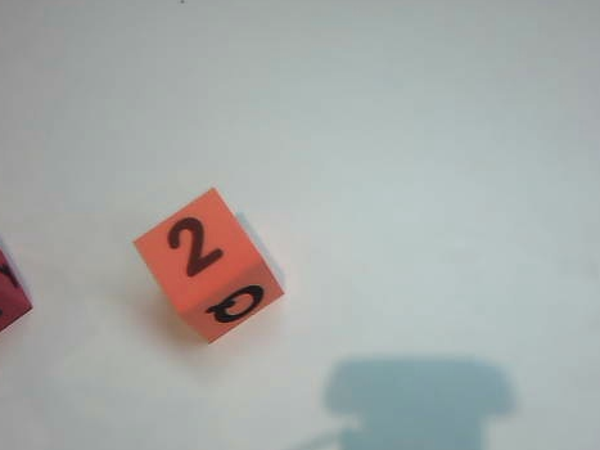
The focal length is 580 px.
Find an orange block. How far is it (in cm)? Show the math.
Location: (202, 259)
Edges: (174, 215), (243, 320)
Apparent size = sqrt((243 - 174)^2 + (320 - 215)^2) = 126 px
Actual size ≈ 6.7 cm
Distance = focal length * actual size / apparent size = 580 * 6.7 / 126 = 30.8 cm
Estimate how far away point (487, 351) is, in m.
0.292
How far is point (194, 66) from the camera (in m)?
0.396
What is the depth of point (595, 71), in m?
0.330
